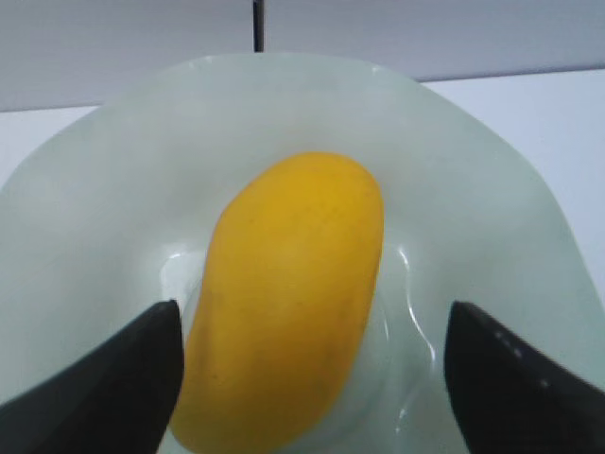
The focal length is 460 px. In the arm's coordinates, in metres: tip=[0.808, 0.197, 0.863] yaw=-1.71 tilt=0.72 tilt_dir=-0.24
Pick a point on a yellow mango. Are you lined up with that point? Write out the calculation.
Yellow mango: pixel (294, 285)
Going straight down, the gripper lands at: (303, 354)
Offset right in the image: about -0.003 m
Offset up in the image: about 0.022 m
Image right, in the arm's axes = (cos(yaw), sin(yaw)) = (cos(-1.71), sin(-1.71)) = (-0.139, -0.990)
Image up, in the arm's axes = (-sin(yaw), cos(yaw)) = (0.990, -0.139)
Move = offset right * image right + offset up * image up = -0.003 * (-0.139, -0.990) + 0.022 * (0.990, -0.139) = (0.022, 0.000) m
Goal = tip + move = (0.808, 0.197) + (0.022, 0.000) = (0.830, 0.197) m
Length of the move = sqrt(0.022^2 + 0.000^2) = 0.022 m
Lined up (within 0.02 m)? 0.022 >= 0.02, so no
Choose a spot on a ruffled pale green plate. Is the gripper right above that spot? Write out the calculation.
Ruffled pale green plate: pixel (473, 189)
Going straight down, the gripper lands at: (303, 354)
Offset right in the image: about 0.066 m
Offset up in the image: about 0.062 m
Image right, in the arm's axes = (cos(yaw), sin(yaw)) = (cos(-1.71), sin(-1.71)) = (-0.139, -0.990)
Image up, in the arm's axes = (-sin(yaw), cos(yaw)) = (0.990, -0.139)
Move = offset right * image right + offset up * image up = 0.066 * (-0.139, -0.990) + 0.062 * (0.990, -0.139) = (0.052, -0.074) m
Goal = tip + move = (0.808, 0.197) + (0.052, -0.074) = (0.860, 0.123) m
Length of the move = sqrt(0.052^2 + (-0.074)^2) = 0.090 m
Lined up (within 0.02 m)? 0.090 >= 0.02, so no
